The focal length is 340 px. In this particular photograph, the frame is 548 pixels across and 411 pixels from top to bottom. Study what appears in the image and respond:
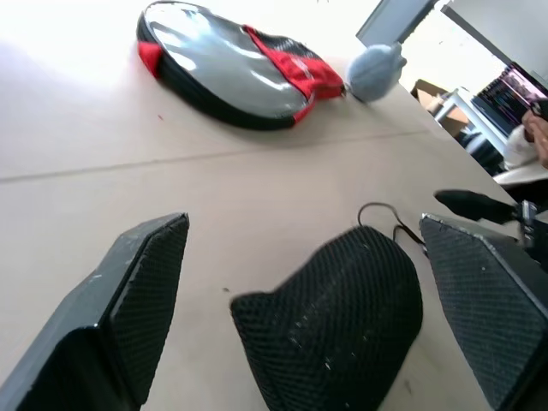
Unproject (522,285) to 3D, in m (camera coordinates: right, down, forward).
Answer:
(0.046, 0.014, 0.062)

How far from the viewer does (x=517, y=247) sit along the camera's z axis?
71 millimetres

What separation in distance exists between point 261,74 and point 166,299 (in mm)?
321

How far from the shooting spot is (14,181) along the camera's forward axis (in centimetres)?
16.8

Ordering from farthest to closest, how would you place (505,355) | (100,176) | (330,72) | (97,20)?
(330,72) → (97,20) → (100,176) → (505,355)

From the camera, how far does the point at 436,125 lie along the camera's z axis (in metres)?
0.678

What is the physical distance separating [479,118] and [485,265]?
1511mm

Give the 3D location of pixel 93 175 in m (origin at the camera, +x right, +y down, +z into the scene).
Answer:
(-0.106, -0.019, 0.196)

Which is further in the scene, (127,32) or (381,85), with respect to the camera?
(381,85)

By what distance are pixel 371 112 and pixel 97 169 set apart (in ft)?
1.392

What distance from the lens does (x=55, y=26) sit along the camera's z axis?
260mm

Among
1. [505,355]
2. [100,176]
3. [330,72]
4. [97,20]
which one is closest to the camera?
[505,355]

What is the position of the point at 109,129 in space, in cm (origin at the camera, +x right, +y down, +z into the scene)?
(-11.1, -5.2, 22.5)

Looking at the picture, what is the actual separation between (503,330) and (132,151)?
22.0cm

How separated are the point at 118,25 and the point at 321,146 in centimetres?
22.5

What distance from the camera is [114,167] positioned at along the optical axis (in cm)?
20.8

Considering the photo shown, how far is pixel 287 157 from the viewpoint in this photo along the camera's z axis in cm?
31.7

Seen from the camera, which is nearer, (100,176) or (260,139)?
(100,176)

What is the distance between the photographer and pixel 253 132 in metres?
0.313

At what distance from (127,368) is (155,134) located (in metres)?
0.209

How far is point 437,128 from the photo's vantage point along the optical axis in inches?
26.28

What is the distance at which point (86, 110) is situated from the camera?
0.224m

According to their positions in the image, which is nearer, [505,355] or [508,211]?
[505,355]
